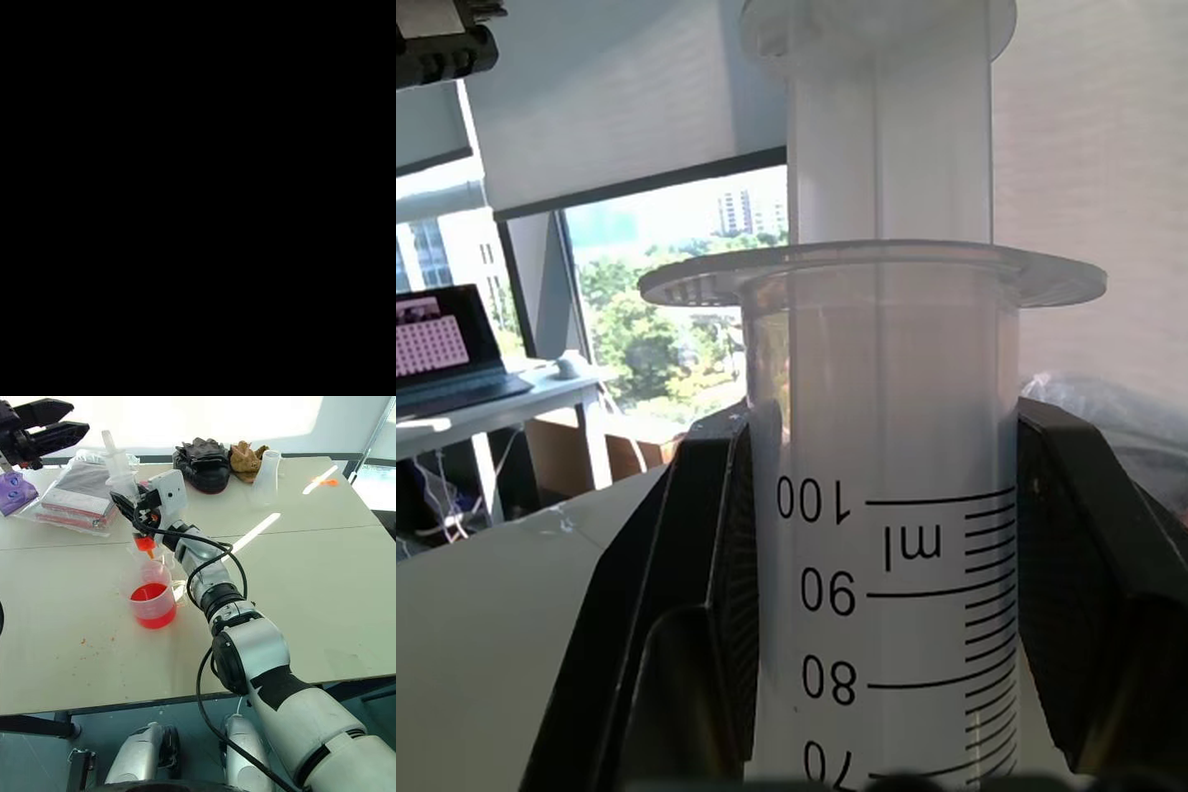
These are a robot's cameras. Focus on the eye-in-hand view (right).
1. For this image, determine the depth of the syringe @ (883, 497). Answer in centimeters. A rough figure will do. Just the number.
8
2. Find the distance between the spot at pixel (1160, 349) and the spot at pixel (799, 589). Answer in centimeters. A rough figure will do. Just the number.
77
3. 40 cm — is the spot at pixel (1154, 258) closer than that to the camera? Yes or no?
no
